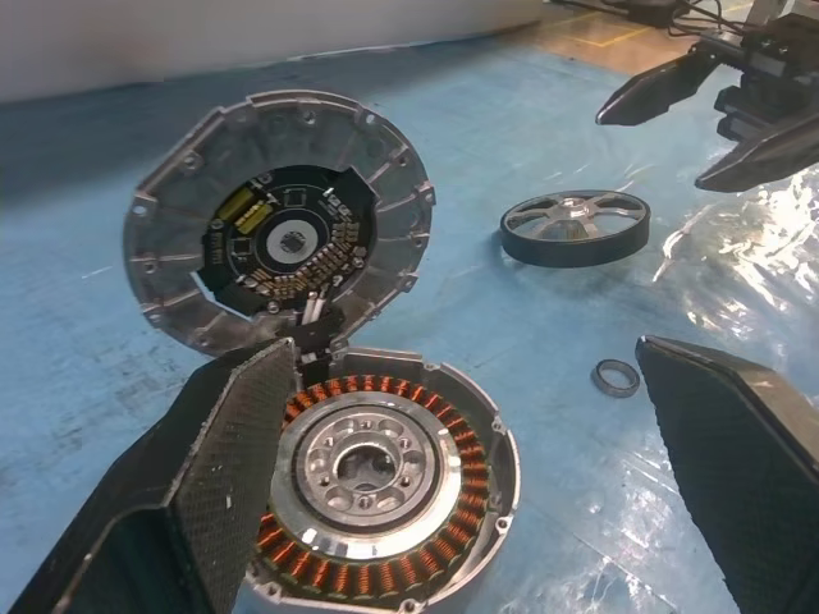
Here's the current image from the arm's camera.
The lid at <291, 204> is approximately 8.4 cm in width.
Looking through the camera, the lid at <291, 204> is about 14.0 cm away.
